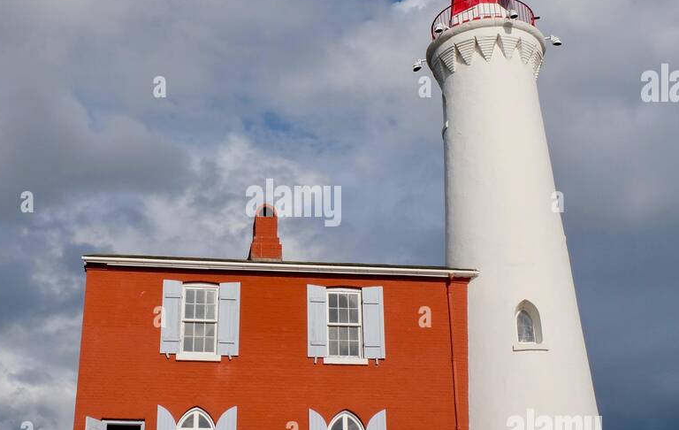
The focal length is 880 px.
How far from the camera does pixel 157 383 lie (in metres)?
20.0

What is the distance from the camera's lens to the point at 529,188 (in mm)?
23089

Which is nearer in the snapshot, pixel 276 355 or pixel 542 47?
pixel 276 355

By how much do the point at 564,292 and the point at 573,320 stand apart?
0.73 metres

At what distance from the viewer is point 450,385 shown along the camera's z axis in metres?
21.5

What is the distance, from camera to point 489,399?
69.3 ft

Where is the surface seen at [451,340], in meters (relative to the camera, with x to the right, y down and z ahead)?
(2.76, 3.10, 21.86)

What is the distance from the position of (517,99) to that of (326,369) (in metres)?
9.11

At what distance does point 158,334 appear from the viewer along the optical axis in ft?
67.1

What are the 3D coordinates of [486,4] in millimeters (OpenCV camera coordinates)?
(4190, -5986, 25625)

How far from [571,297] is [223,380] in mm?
8963

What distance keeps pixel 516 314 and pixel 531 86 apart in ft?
22.2

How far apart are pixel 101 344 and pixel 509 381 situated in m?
9.67

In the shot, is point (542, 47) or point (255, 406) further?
point (542, 47)

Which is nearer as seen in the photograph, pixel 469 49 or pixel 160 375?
pixel 160 375

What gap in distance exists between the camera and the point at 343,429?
20.5 meters

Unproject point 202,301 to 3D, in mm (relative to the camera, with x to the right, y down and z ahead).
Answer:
(-3286, 2077, 20987)

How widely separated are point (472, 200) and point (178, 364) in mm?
8740

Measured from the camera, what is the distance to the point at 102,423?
19.4 m

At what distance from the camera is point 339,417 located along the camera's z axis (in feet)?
67.5

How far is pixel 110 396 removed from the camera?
64.6ft
